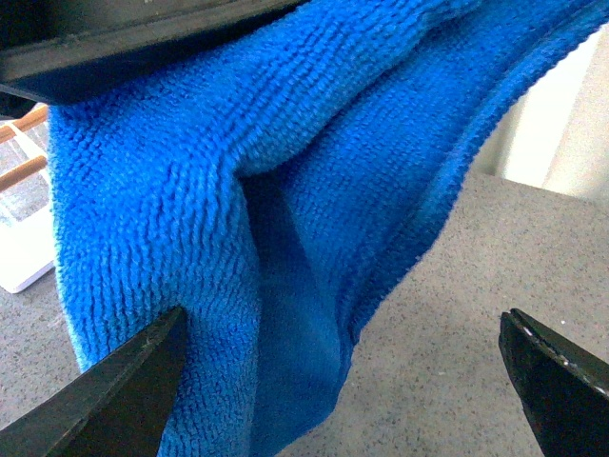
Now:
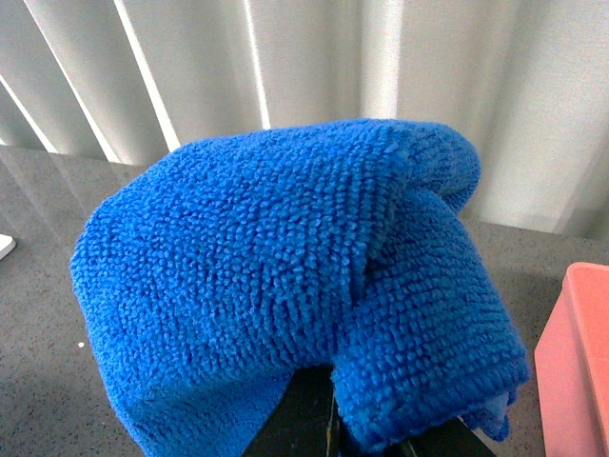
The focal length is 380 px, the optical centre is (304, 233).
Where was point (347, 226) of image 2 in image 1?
moved
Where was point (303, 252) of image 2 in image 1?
moved
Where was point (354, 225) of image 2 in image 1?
moved
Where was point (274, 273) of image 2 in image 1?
moved
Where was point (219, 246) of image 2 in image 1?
moved
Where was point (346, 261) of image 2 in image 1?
moved
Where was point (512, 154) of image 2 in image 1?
out of view
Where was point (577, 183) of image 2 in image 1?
out of view
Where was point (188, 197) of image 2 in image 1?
moved
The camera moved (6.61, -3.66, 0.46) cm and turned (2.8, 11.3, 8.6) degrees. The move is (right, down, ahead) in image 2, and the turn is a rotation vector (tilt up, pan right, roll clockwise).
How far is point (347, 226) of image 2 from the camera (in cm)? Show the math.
Same point in image 1: it moved, so can't triangulate
Estimated depth: about 6.8 cm
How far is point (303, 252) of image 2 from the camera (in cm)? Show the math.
Same point in image 1: it moved, so can't triangulate
Estimated depth: about 6.8 cm
